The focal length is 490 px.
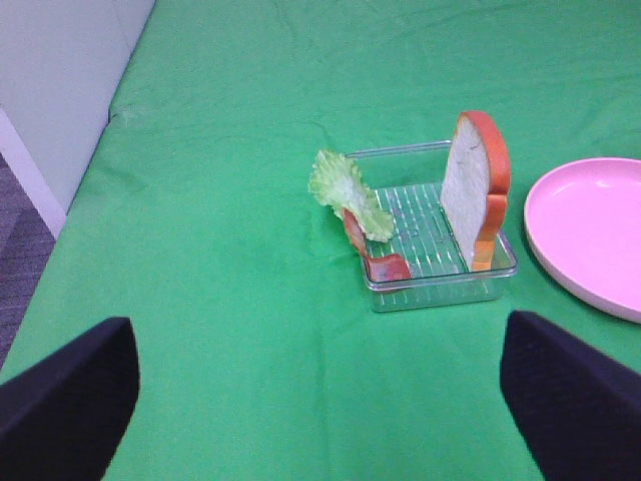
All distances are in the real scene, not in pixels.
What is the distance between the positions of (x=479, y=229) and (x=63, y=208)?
465mm

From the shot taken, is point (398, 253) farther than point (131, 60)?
No

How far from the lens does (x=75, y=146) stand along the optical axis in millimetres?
632

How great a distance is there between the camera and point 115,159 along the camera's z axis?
2.161 ft

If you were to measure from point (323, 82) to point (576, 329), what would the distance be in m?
0.502

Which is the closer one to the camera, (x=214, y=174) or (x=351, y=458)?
(x=351, y=458)

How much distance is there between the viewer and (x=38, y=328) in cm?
47.6

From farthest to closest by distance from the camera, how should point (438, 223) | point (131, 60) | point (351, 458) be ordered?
point (131, 60)
point (438, 223)
point (351, 458)

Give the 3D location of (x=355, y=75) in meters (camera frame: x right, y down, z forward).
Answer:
(0.057, -0.224, 0.777)

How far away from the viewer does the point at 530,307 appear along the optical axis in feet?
1.502

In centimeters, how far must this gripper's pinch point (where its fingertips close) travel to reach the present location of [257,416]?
31.3

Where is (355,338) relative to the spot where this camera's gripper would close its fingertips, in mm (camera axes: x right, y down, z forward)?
(33, 76, 325)

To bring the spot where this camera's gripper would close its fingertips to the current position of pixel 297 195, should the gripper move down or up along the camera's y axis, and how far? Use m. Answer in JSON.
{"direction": "up", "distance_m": 0.059}

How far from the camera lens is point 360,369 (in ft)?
1.393

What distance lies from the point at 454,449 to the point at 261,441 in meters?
0.147

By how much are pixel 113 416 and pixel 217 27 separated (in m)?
0.929

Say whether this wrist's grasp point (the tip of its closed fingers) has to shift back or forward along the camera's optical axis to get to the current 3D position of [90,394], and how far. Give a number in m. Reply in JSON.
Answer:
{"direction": "back", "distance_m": 0.024}

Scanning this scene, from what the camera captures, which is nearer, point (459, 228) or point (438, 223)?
point (459, 228)

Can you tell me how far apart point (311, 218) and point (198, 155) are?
0.198 m

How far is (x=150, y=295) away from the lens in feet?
1.627

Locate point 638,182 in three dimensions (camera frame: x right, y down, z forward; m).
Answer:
(0.347, -0.039, 0.541)

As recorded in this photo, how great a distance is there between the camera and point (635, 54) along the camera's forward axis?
76.7 cm

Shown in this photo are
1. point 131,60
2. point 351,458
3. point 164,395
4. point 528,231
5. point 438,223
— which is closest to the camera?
point 351,458

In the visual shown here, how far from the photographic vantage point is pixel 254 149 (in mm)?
656

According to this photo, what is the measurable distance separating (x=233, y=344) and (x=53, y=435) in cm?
37.5

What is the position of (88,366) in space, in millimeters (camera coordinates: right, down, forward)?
(-44, 28, 96)

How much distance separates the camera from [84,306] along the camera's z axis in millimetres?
491
